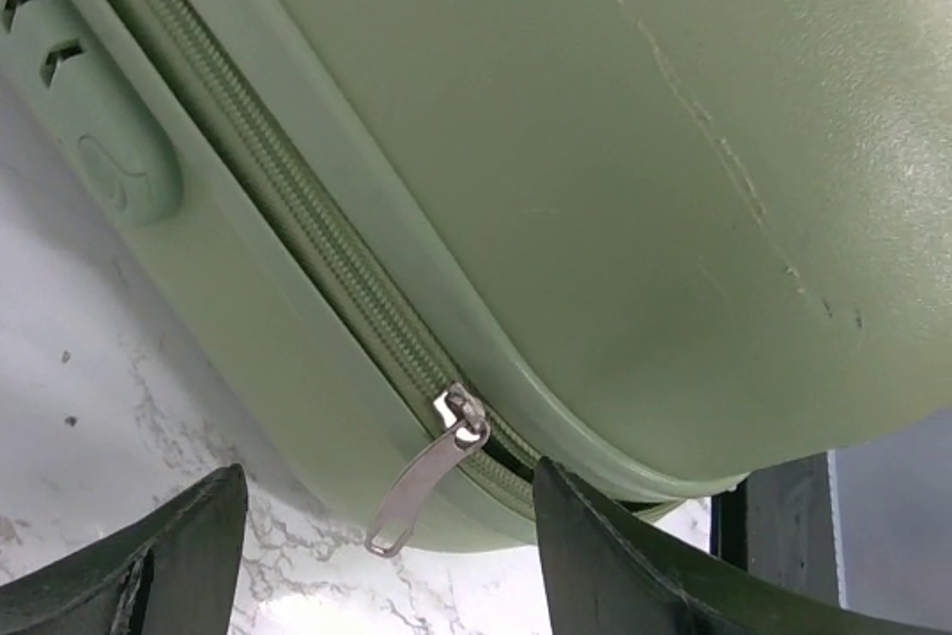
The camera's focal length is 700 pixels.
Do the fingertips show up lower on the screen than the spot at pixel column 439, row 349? Yes.
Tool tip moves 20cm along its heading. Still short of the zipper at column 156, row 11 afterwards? No.
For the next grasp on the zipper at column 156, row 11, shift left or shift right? Left.
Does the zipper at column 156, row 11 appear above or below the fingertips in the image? Above.
